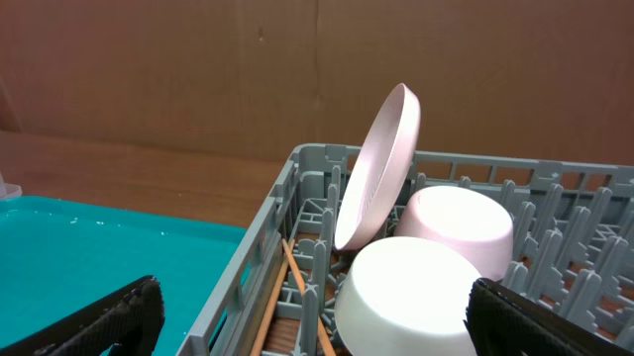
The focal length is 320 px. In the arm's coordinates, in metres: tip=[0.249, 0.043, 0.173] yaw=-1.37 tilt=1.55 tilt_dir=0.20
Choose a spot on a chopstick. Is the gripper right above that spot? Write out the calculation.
Chopstick: pixel (264, 330)
Where the gripper would land: below the picture
Gap right in the picture: about -0.038 m
Gap up in the picture: about 0.116 m
Picture right, in the arm's axes = (cos(yaw), sin(yaw)) = (cos(-1.37), sin(-1.37)) = (0.199, -0.980)
Picture up, in the arm's axes = (-sin(yaw), cos(yaw)) = (0.980, 0.199)
Move = gap right * picture right + gap up * picture up = -0.038 * (0.199, -0.980) + 0.116 * (0.980, 0.199) = (0.106, 0.060) m
Target = tip + move = (0.249, 0.043) + (0.106, 0.060) = (0.355, 0.103) m
Distance to move = sqrt(0.106^2 + 0.060^2) = 0.122 m
Lined up (within 0.02 m)? 0.122 >= 0.02, so no
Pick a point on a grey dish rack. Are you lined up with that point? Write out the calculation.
Grey dish rack: pixel (553, 245)
Where the gripper would land: below the picture
Gap right in the picture: about 0.220 m
Gap up in the picture: about 0.164 m
Picture right, in the arm's axes = (cos(yaw), sin(yaw)) = (cos(-1.37), sin(-1.37)) = (0.199, -0.980)
Picture up, in the arm's axes = (-sin(yaw), cos(yaw)) = (0.980, 0.199)
Move = gap right * picture right + gap up * picture up = 0.220 * (0.199, -0.980) + 0.164 * (0.980, 0.199) = (0.205, -0.183) m
Target = tip + move = (0.249, 0.043) + (0.205, -0.183) = (0.454, -0.140) m
Distance to move = sqrt(0.205^2 + (-0.183)^2) = 0.275 m
Lined up (within 0.02 m)? 0.275 >= 0.02, so no
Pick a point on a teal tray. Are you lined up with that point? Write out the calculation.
Teal tray: pixel (80, 247)
Where the gripper would land: below the picture
Gap right in the picture: about -0.283 m
Gap up in the picture: about 0.241 m
Picture right, in the arm's axes = (cos(yaw), sin(yaw)) = (cos(-1.37), sin(-1.37)) = (0.199, -0.980)
Picture up, in the arm's axes = (-sin(yaw), cos(yaw)) = (0.980, 0.199)
Move = gap right * picture right + gap up * picture up = -0.283 * (0.199, -0.980) + 0.241 * (0.980, 0.199) = (0.180, 0.325) m
Target = tip + move = (0.249, 0.043) + (0.180, 0.325) = (0.429, 0.368) m
Distance to move = sqrt(0.180^2 + 0.325^2) = 0.372 m
Lined up (within 0.02 m)? 0.372 >= 0.02, so no
